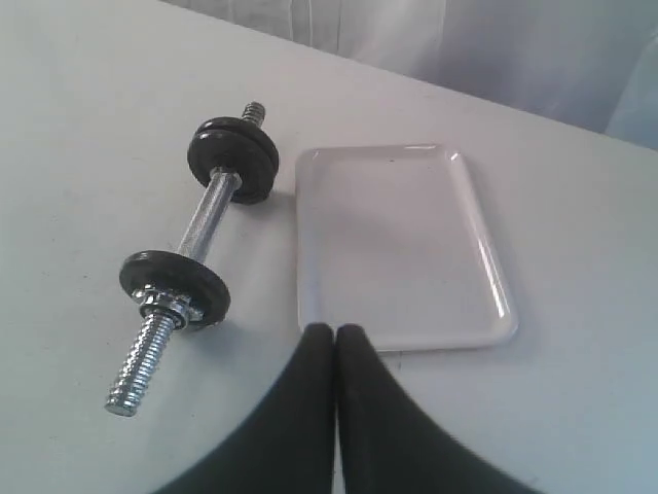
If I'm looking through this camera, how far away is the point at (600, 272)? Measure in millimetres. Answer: In camera coordinates, the point at (600, 272) has a depth of 495 mm.
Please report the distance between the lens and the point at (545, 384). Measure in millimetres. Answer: From where the picture was taken, the point at (545, 384) is about 421 mm away.
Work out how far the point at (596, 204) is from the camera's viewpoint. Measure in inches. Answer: The z-distance from the camera to the point at (596, 204) is 21.7 in.
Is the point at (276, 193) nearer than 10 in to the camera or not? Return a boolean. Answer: false
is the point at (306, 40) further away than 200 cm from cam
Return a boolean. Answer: false
